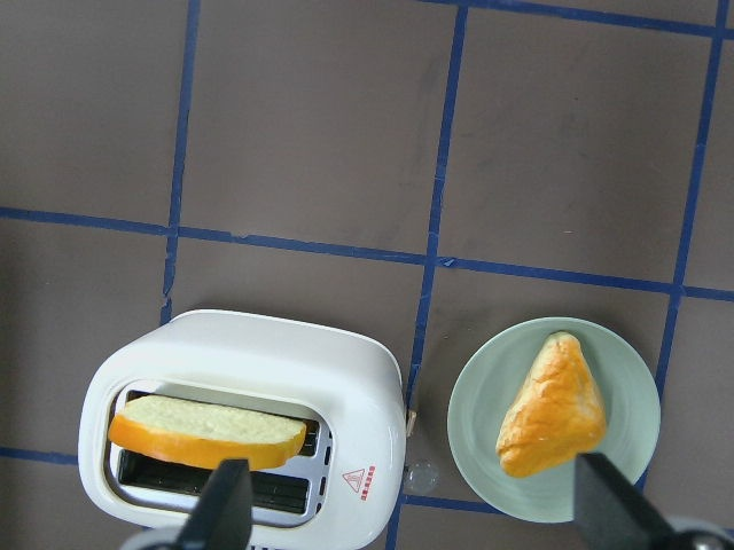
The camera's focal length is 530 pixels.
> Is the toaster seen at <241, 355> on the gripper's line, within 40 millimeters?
No.
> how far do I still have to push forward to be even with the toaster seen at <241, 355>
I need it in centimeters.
21.1
